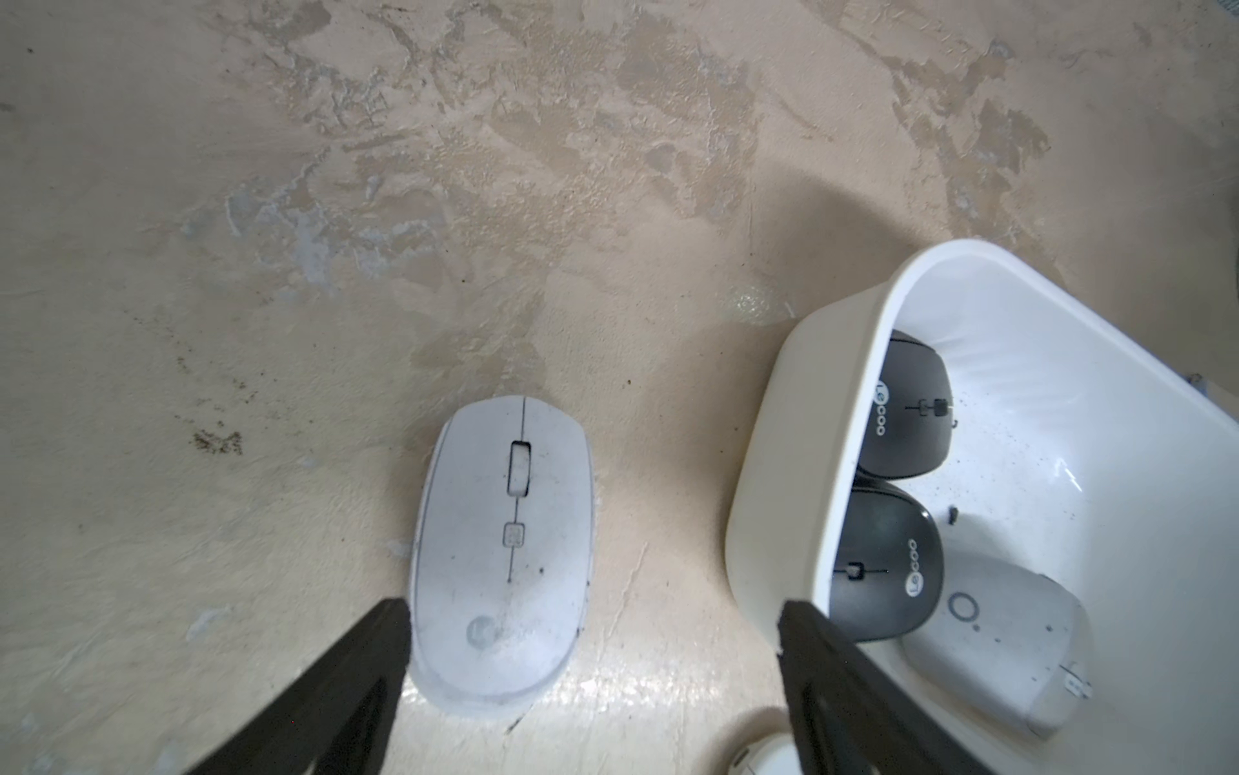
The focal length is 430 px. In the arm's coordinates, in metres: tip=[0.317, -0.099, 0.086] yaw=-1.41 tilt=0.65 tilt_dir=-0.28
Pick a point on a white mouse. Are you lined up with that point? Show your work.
White mouse: at (505, 526)
Spot straight below the gripper: (559, 565)
Error right in the image ≈ -0.016 m
Error up in the image ≈ 0.012 m
Image right, in the arm's axes = (cos(yaw), sin(yaw)) = (cos(-1.41), sin(-1.41)) = (0.160, -0.987)
Image up, in the arm's axes = (-sin(yaw), cos(yaw)) = (0.987, 0.160)
Move = error right × image right + error up × image up = -0.016 × (0.160, -0.987) + 0.012 × (0.987, 0.160) = (0.009, 0.018) m
New position = tip + move = (0.317, -0.099) + (0.009, 0.018) = (0.326, -0.081) m
Distance to move = √(0.009² + 0.018²) = 0.02012 m
Lined up (within 0.02 m)? 0.02012 ≥ 0.02, so no
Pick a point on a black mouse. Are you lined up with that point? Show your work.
Black mouse: at (888, 558)
Spot straight below the gripper: (559, 565)
Error right in the image ≈ 0.127 m
Error up in the image ≈ -0.008 m
Image right, in the arm's axes = (cos(yaw), sin(yaw)) = (cos(-1.41), sin(-1.41)) = (0.160, -0.987)
Image up, in the arm's axes = (-sin(yaw), cos(yaw)) = (0.987, 0.160)
Move = error right × image right + error up × image up = 0.127 × (0.160, -0.987) + (-0.008) × (0.987, 0.160) = (0.012, -0.127) m
New position = tip + move = (0.317, -0.099) + (0.012, -0.127) = (0.329, -0.226) m
Distance to move = √(0.012² + (-0.127)²) = 0.128 m
Lined up (within 0.02 m)? 0.128 ≥ 0.02, so no
